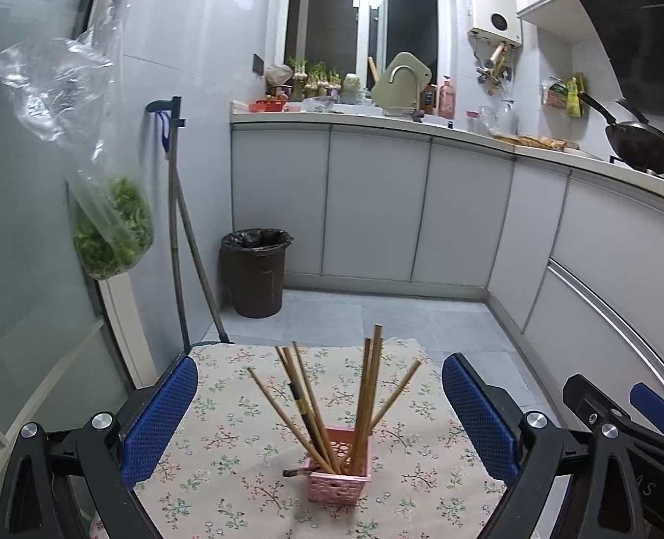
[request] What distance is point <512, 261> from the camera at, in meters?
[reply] 1.137 m.
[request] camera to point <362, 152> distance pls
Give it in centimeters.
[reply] 113.1 cm.
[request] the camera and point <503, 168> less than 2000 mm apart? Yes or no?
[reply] Yes.
